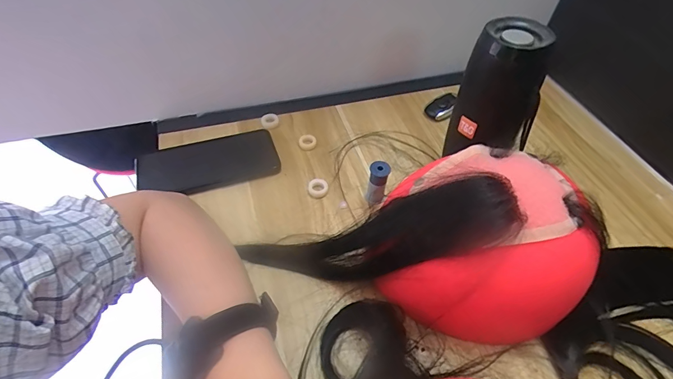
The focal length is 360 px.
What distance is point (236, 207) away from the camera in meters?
0.408

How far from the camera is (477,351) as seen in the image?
1.046 feet

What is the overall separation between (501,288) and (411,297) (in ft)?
0.219

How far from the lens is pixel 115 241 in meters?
0.271

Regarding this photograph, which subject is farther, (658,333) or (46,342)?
(658,333)

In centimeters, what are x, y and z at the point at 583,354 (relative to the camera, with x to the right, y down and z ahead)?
(21.4, 14.3, 31.4)

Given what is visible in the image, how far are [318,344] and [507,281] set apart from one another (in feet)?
0.539

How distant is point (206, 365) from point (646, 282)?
0.417 m

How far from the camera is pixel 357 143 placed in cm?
48.1

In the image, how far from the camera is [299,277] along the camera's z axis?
35.4 centimetres

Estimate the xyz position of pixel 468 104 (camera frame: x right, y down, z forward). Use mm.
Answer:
(130, -85, 357)

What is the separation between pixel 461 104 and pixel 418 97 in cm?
18.9

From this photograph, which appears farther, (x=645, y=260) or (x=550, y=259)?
(x=645, y=260)

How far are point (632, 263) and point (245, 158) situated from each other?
1.491ft

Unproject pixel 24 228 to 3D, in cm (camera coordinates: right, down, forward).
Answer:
(-19.3, 2.4, 22.4)

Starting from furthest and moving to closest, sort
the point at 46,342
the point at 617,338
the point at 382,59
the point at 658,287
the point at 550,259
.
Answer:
the point at 382,59 > the point at 658,287 > the point at 617,338 > the point at 550,259 > the point at 46,342

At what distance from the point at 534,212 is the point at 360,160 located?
23.9cm

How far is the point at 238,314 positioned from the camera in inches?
9.87

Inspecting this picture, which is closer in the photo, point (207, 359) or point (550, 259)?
point (207, 359)

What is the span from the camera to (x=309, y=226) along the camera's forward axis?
1.305 ft

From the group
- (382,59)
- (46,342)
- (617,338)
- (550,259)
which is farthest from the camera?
(382,59)

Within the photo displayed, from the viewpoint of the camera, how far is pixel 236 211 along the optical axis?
405 millimetres

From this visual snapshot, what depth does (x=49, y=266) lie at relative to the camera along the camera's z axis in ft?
0.670
